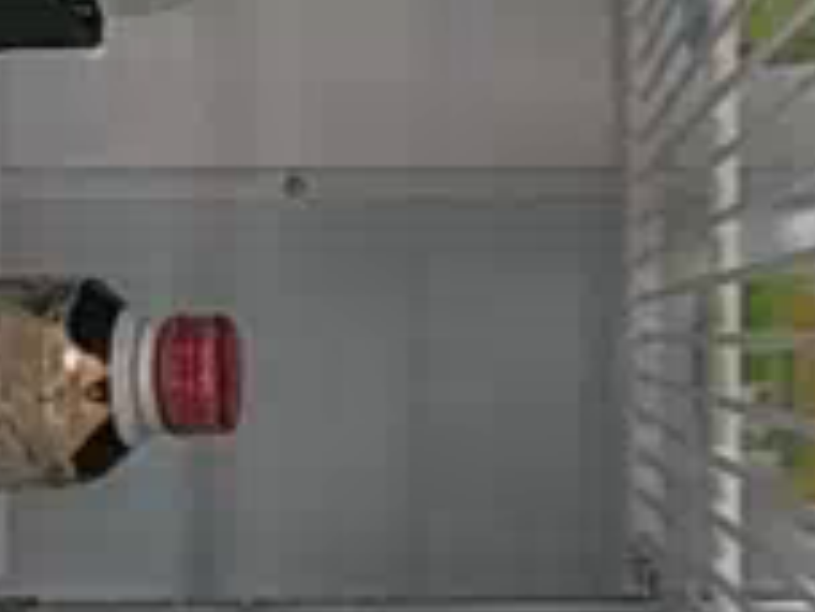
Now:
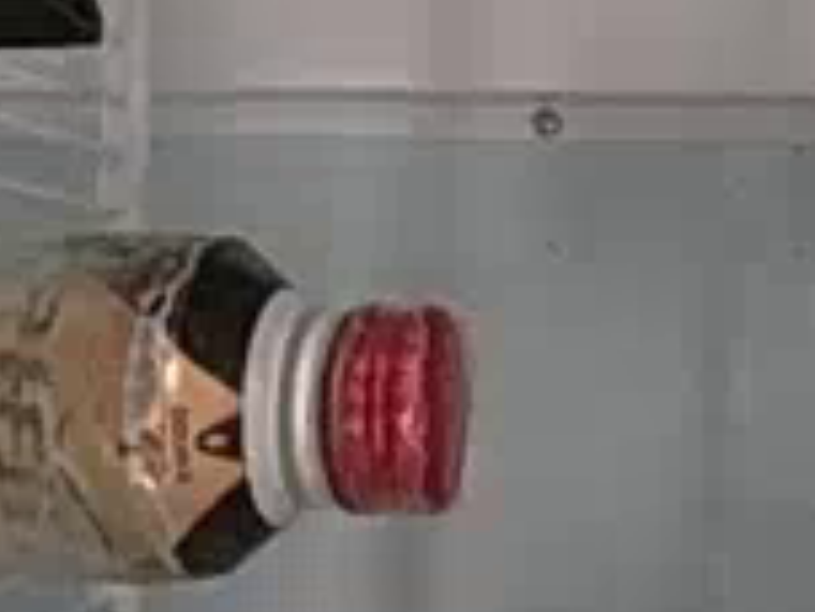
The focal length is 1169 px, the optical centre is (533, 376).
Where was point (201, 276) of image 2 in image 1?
[80, 300]
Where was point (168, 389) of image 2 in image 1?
[67, 364]
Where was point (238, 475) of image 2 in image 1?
[108, 413]
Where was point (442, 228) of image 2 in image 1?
[223, 263]
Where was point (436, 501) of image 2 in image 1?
[226, 426]
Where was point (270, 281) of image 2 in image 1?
[118, 303]
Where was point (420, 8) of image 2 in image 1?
[200, 109]
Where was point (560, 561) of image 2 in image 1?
[318, 493]
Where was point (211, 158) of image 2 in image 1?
[48, 217]
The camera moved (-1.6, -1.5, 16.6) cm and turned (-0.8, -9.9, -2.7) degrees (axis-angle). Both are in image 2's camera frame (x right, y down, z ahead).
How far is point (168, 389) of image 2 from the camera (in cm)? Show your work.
Match in image 1: (67, 364)
Lens distortion: small
With the camera's turn undone = (67, 364) rotated by (0.8, 9.9, 2.7) degrees = (289, 332)
Parallax in x = 289 - 168 = 121 px
Pixels from centre = 289 - 533 = -244 px
Depth = (focal length · move right - pixels from centre · move ahead) / parallax = (1169 · (-1.6) - (-244) · 16.6) / 121 = (-1870.4 - (-4050.4)) / 121 = 2180 / 121 = 18.0 cm
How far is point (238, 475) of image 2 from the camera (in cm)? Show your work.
Match in image 1: (108, 413)
Lens distortion: small
With the camera's turn undone = (108, 413) rotated by (0.8, 9.9, 2.7) degrees = (324, 381)
Parallax in y = 381 - 475 = -94 px
Pixels from centre = 381 - 376 = 5 px
Depth = (focal length · move down - pixels from centre · move ahead) / parallax = (1169 · (-1.5) - 5 · 16.6) / (-94) = (-1753.5 - 83) / (-94) = -1836.5 / (-94) = 19.5 cm
